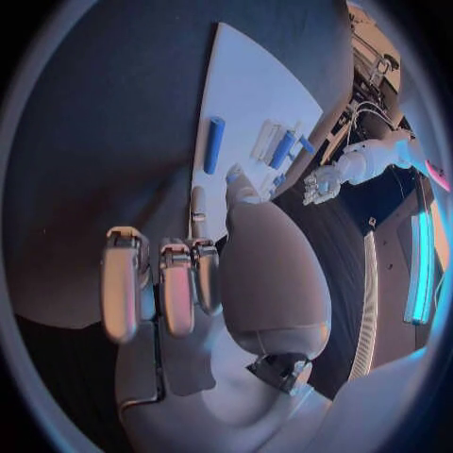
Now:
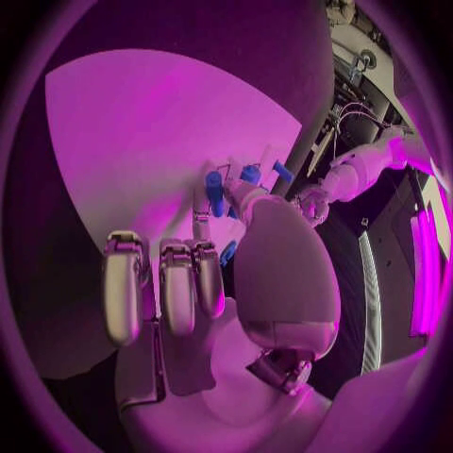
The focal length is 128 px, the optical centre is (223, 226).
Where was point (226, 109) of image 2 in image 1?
[283, 87]
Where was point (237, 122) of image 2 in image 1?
[286, 97]
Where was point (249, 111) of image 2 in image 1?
[293, 92]
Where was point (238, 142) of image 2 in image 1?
[284, 111]
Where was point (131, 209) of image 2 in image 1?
[224, 129]
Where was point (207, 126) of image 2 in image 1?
[273, 94]
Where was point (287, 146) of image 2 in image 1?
[310, 125]
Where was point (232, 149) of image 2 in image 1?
[280, 114]
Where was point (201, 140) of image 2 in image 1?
[268, 101]
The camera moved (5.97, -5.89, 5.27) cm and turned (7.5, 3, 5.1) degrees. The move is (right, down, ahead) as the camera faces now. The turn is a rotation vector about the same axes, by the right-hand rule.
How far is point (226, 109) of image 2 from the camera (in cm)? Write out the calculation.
Same point in image 1: (283, 87)
Lens distortion: too large to triangulate
Depth by eye ≈ 9.5 cm
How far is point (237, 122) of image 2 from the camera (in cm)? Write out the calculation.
Same point in image 1: (286, 97)
Lens distortion: too large to triangulate
Depth by eye ≈ 11.2 cm
